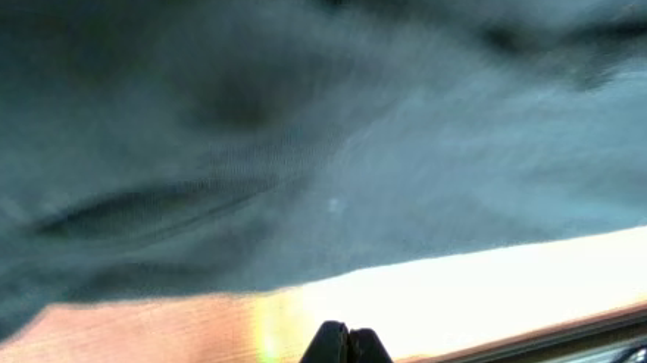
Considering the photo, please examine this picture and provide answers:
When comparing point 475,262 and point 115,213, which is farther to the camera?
point 475,262

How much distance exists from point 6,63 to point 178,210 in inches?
2.34

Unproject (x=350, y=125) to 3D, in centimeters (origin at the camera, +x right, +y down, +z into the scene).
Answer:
(0.8, -1.5, 13.0)

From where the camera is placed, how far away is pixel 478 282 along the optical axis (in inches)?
8.87

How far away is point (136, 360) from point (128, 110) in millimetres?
148

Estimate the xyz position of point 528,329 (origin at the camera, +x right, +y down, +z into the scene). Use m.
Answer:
(0.128, 0.093, 0.291)

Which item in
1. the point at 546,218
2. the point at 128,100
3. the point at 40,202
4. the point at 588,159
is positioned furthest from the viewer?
the point at 546,218

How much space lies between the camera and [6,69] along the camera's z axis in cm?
10.1

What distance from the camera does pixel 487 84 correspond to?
0.127 m

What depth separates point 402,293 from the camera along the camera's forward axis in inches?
8.58

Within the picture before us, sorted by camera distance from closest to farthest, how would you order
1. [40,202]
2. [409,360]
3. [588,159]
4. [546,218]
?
[40,202], [588,159], [546,218], [409,360]

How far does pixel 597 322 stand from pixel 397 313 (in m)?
0.163

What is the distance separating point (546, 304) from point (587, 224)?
0.085 metres

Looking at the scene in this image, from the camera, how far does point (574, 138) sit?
152mm

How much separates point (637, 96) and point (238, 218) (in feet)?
0.424

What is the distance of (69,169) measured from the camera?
12.4 centimetres

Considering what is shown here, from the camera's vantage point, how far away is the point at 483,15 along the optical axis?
0.360ft

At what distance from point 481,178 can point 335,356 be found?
0.337 feet

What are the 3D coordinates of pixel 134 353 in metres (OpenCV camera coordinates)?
(-0.082, 0.075, 0.212)

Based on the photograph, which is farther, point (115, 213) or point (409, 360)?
point (409, 360)

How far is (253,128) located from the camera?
4.91 inches

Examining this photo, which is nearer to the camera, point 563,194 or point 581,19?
point 581,19

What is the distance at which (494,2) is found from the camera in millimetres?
107
